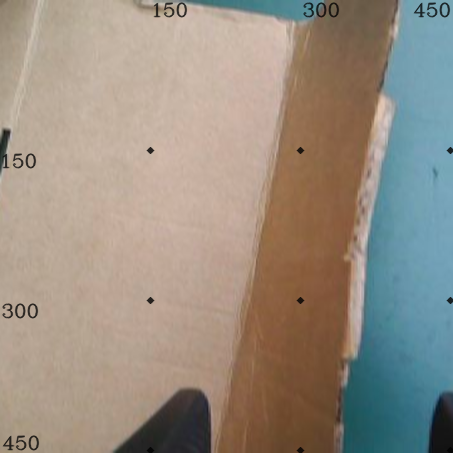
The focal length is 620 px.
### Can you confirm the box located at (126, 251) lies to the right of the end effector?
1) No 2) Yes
1

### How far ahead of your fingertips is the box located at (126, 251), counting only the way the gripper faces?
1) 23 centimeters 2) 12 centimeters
2

